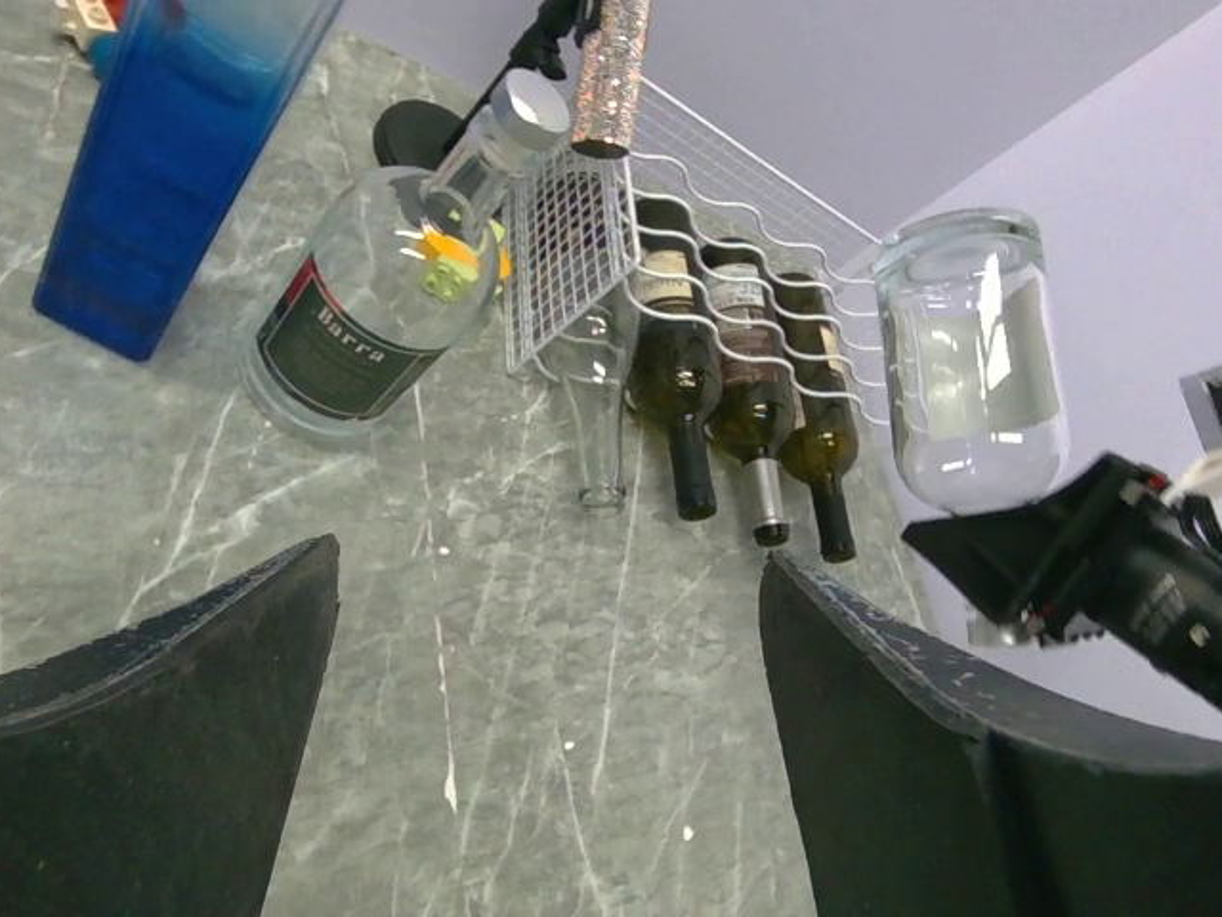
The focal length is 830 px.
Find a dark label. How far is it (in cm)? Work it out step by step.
Pixel: (344, 371)
Edges: (276, 309), (397, 395)
Apparent size = sqrt((397 - 276)^2 + (395 - 309)^2) = 148 px
Actual size ≈ 7.6 cm
Depth = focal length * actual size / apparent size = 830 * 7.6 / 148 = 42.6 cm
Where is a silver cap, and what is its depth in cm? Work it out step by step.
Pixel: (531, 106)
Edges: (502, 82), (559, 139)
Apparent size = sqrt((559 - 502)^2 + (139 - 82)^2) = 81 px
Actual size ≈ 3.2 cm
Depth = focal length * actual size / apparent size = 830 * 3.2 / 81 = 32.8 cm
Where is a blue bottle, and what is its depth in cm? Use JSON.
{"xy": [210, 65], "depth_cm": 29.9}
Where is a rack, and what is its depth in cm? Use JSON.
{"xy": [575, 234], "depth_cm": 58.8}
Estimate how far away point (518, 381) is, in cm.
62.1
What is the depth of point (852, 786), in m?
0.101
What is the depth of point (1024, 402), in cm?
42.3
